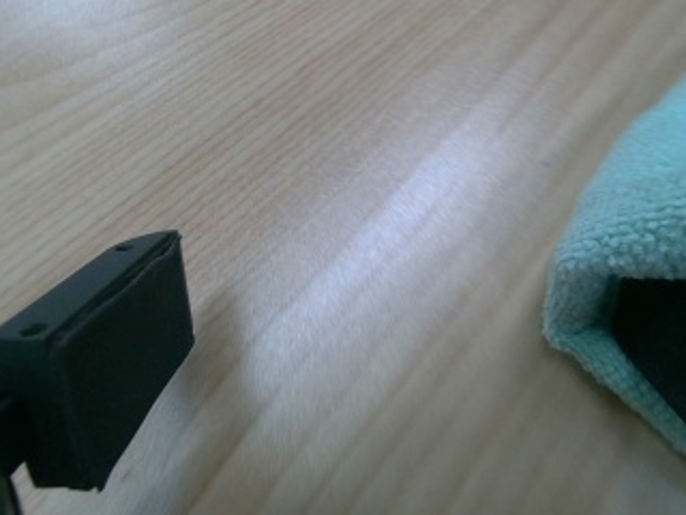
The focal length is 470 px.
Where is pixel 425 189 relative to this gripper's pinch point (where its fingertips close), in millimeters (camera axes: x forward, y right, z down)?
(10, 9, -13)

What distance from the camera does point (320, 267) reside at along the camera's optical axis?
4.38 inches

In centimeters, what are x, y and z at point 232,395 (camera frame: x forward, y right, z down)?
(10.2, -2.4, 3.0)

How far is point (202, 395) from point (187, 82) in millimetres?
86

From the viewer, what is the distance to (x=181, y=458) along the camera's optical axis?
98 millimetres

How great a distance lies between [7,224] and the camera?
120 mm

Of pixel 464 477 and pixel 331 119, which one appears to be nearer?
pixel 464 477

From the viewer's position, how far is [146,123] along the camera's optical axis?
0.129 m

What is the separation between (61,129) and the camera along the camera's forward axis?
129 millimetres

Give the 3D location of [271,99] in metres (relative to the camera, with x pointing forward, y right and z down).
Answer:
(0.130, -0.020, -0.043)

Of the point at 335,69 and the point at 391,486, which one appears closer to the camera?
the point at 391,486

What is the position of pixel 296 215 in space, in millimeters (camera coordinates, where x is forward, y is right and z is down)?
(116, -11, -10)

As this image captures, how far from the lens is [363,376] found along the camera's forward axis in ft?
0.333

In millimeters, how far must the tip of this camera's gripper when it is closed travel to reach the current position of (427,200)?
16

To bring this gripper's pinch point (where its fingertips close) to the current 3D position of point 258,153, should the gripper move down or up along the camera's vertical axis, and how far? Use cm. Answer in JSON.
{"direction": "up", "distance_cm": 2.3}

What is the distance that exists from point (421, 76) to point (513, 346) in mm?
78

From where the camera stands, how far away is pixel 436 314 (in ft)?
0.347

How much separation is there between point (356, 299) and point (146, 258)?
0.153 ft

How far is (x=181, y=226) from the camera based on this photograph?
0.117 m

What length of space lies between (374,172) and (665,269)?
2.77 inches

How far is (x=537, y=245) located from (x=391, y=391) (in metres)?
0.050

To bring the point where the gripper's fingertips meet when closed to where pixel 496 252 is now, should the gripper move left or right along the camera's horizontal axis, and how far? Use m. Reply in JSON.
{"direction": "right", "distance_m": 0.025}

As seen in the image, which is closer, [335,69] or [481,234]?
[481,234]

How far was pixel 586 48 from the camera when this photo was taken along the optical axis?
0.132 m
